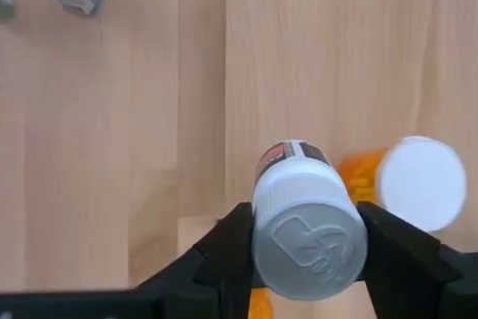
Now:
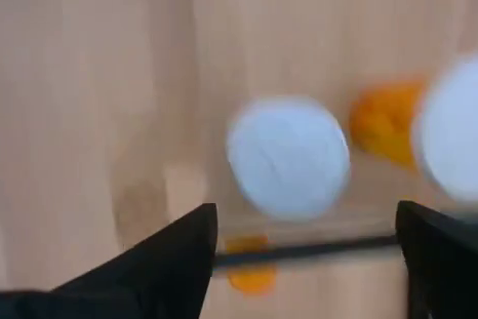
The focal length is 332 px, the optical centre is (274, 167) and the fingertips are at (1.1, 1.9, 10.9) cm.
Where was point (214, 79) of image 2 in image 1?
[233, 143]
